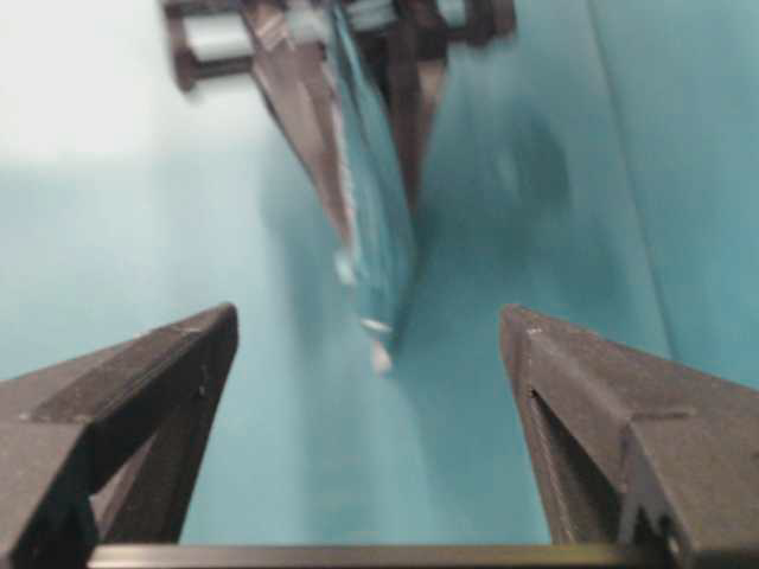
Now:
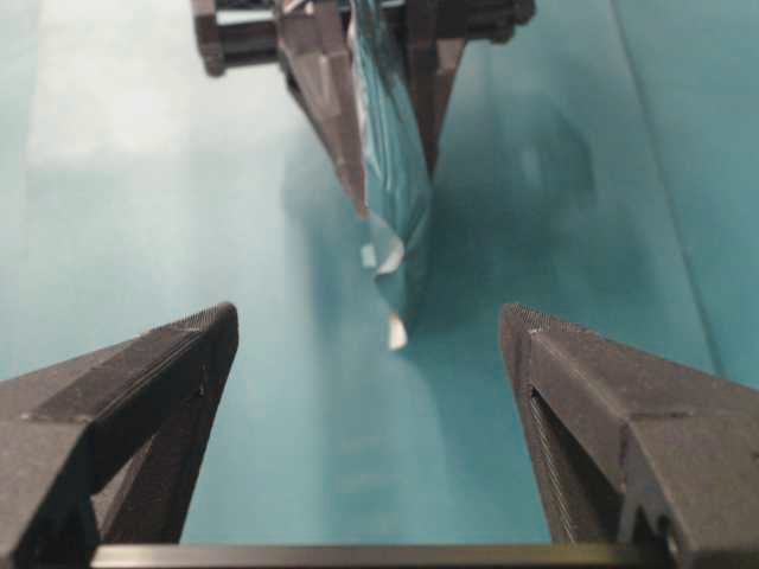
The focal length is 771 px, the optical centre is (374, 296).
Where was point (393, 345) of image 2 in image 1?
[375, 363]
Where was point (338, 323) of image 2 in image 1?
[320, 339]
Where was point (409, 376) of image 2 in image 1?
[391, 392]
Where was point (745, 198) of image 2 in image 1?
[716, 208]
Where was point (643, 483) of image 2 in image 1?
on the gripper
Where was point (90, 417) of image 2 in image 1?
on the gripper
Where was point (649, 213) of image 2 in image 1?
[623, 224]
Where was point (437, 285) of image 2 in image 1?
[416, 299]
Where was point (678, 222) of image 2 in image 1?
[652, 232]
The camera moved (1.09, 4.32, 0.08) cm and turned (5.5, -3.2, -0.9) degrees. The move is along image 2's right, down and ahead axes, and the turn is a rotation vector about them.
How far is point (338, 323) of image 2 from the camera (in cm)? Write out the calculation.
Same point in image 1: (320, 339)
Lens distortion: small
Without the rotation = (320, 339) rotated by (-5.5, 3.2, 0.9) degrees = (362, 413)
Shift in y = 413 - 323 = 90 px
Pixels from centre = 413 - 296 = 117 px
Depth = (focal length × move down - pixels from centre × move ahead) / shift = (771 × 4.32 - 117 × 0.08) / 90 = (3330.72 - 9.36) / 90 = 3321.36 / 90 = 36.9 cm
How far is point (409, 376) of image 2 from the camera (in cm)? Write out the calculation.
Same point in image 1: (391, 392)
Lens distortion: small
Without the rotation = (391, 392) rotated by (-5.5, 3.2, 0.9) degrees = (433, 469)
Shift in y = 469 - 376 = 93 px
Pixels from centre = 469 - 296 = 173 px
Depth = (focal length × move down - pixels from centre × move ahead) / shift = (771 × 4.32 - 173 × 0.08) / 93 = (3330.72 - 13.84) / 93 = 3316.88 / 93 = 35.7 cm
